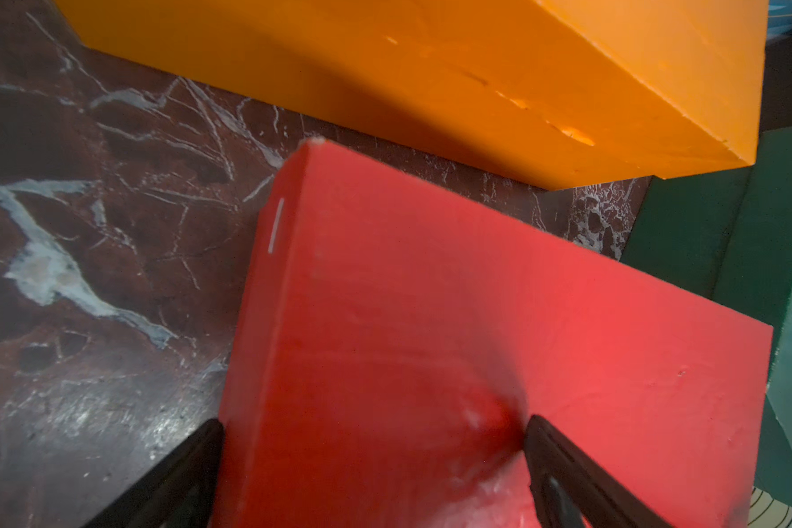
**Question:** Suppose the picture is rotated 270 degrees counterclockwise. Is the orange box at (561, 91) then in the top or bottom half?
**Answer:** bottom

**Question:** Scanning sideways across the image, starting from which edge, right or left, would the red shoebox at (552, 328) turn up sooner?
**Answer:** right

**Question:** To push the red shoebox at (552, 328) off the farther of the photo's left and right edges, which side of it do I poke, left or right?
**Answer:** right

